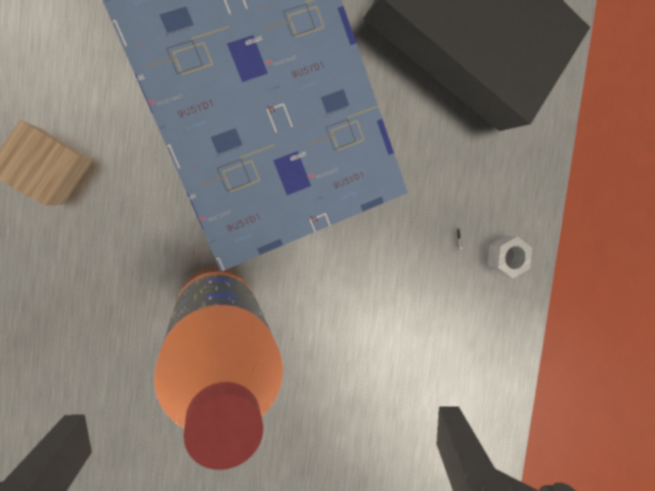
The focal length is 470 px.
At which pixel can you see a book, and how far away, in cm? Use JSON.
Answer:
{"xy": [261, 115], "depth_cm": 34.9}

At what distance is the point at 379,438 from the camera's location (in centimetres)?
41.3

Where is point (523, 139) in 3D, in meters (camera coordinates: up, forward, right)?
(0.095, 0.419, 0.176)

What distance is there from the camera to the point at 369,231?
0.392 m

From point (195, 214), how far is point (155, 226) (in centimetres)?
3.4

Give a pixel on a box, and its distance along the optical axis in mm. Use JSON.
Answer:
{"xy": [486, 49], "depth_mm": 354}

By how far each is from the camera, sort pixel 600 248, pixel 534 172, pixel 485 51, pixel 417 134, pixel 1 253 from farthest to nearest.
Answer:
pixel 600 248, pixel 534 172, pixel 417 134, pixel 485 51, pixel 1 253

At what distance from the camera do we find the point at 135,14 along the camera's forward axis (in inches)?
12.66

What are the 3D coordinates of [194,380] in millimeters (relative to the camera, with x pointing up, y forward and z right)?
(-58, 200, -57)

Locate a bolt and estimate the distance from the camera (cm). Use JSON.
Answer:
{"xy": [459, 239], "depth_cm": 40.9}

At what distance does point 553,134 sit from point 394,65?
0.537 feet

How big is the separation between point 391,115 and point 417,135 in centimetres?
2.8

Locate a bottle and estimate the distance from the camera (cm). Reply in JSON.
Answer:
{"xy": [217, 364], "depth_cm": 20.4}

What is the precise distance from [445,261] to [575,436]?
1509 mm

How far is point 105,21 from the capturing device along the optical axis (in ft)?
1.078

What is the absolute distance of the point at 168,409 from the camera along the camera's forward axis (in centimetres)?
22.1

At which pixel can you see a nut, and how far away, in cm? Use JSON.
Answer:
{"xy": [518, 258], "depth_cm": 42.1}

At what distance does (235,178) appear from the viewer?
13.74 inches

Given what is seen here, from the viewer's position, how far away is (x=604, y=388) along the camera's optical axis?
158.1cm

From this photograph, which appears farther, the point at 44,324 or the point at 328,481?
the point at 328,481

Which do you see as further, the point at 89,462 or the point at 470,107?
the point at 470,107

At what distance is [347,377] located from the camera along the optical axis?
40.0 centimetres

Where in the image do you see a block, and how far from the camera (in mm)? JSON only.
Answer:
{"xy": [41, 165], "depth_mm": 294}
